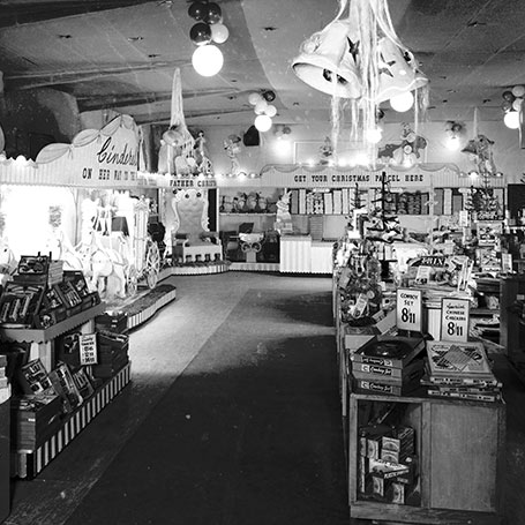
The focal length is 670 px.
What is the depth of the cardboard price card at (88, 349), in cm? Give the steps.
Edges: (87, 333), (88, 365)
Actual size ≈ 27.1 cm
Size in pixels = √((88 − 87)² + (365 − 333)²) = 32 px
Distance from the camera = focal length × actual size / size in pixels = 670 × 27.1 / 32 = 567.4 cm
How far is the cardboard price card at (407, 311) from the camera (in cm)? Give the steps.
Edges: (410, 289), (409, 332)
Actual size ≈ 29.6 cm
Size in pixels = √((410 − 409)² + (332 − 289)²) = 43 px
Distance from the camera = focal length × actual size / size in pixels = 670 × 29.6 / 43 = 461.2 cm
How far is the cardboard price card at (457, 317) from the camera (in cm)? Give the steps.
Edges: (456, 297), (454, 342)
Actual size ≈ 28.7 cm
Size in pixels = √((456 − 454)² + (342 − 297)²) = 45 px
Distance from the camera = focal length × actual size / size in pixels = 670 × 28.7 / 45 = 427.3 cm
